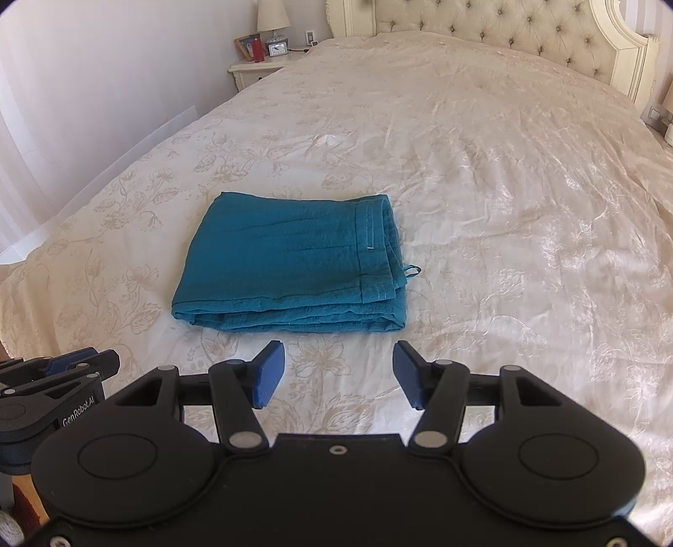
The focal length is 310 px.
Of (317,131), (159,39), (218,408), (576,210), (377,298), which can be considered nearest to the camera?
(218,408)

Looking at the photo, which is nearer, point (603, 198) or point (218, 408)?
point (218, 408)

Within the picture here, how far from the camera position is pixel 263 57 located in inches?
56.94

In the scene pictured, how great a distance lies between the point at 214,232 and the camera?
46.6cm

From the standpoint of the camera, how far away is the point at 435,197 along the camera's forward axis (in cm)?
52.7

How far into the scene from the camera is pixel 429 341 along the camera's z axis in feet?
1.210

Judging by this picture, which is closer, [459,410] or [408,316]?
[459,410]

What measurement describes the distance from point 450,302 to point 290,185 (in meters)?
0.356

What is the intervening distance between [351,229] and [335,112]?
50.0cm

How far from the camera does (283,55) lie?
4.870 ft

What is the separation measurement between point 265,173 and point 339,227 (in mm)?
258

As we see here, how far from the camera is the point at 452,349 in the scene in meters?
0.360

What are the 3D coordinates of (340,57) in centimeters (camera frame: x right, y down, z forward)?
(-0.2, -92.9, 111.8)

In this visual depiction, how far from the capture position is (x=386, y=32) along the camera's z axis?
1.317m

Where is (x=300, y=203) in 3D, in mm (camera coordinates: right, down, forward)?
(-65, -114, 485)

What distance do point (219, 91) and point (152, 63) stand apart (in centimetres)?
50.2

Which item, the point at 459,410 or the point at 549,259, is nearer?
the point at 459,410

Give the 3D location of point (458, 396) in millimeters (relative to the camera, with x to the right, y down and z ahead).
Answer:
(31, 31, 75)

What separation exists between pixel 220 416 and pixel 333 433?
27.9 cm

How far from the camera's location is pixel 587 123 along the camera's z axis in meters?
0.771

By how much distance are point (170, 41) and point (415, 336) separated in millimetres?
1711

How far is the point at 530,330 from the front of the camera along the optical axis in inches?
14.45

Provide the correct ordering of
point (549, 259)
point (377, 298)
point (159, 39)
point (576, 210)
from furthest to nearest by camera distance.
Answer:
point (159, 39) → point (576, 210) → point (549, 259) → point (377, 298)
